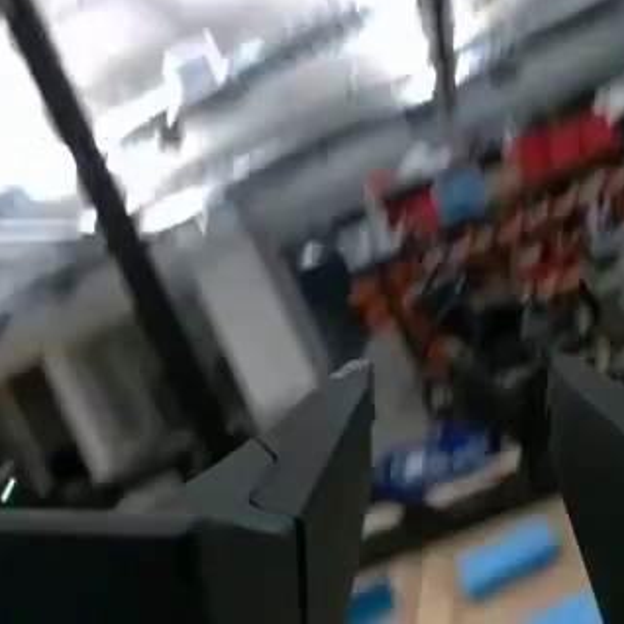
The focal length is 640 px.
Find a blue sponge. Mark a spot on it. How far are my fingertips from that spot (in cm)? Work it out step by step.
Where the fingertips would meet: at (456, 387), depth: about 10.9 cm
Blue sponge: at (511, 558), depth: about 64.7 cm
Ahead = object depth - fingertip depth = 64.7 - 10.9 = 53.8 cm
Right of the fingertips: about 10.8 cm
Down from the fingertips: about 26.6 cm
Straight-line distance = sqrt(ahead^2 + right^2 + down^2) = sqrt(53.8^2 + 10.8^2 + 26.6^2) = 61.0 cm
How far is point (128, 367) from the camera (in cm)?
441.5
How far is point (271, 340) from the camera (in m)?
4.474
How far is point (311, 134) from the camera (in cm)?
424.9
